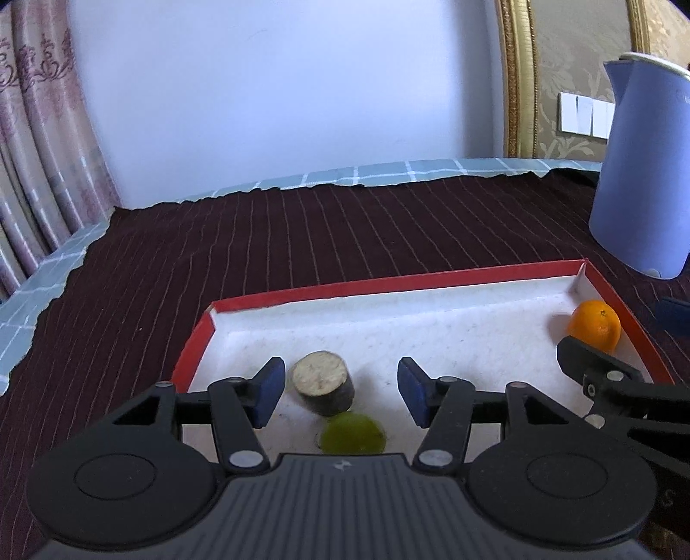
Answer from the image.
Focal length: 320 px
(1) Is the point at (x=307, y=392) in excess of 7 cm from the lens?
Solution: Yes
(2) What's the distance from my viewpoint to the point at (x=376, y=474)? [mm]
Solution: Roughly 56 mm from the viewpoint.
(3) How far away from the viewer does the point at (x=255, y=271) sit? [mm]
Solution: I'd say 326 mm.
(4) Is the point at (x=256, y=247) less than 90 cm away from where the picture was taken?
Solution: Yes
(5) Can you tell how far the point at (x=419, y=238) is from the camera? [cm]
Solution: The depth is 33.0 cm.
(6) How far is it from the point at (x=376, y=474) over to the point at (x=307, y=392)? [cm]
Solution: Approximately 11.8 cm.
